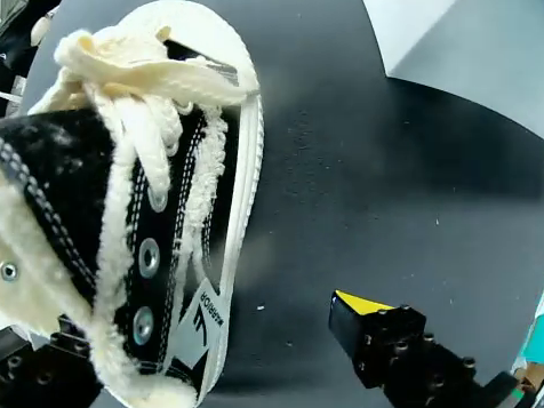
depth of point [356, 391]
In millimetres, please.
Approximately 142 mm.
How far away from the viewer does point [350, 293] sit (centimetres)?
Maybe 14.1 cm.
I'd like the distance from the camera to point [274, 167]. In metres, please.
0.138 m, roughly.
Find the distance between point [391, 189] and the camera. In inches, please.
Roughly 5.5 in.
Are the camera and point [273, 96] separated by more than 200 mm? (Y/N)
N
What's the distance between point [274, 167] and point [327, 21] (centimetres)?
roughly 12.1 cm
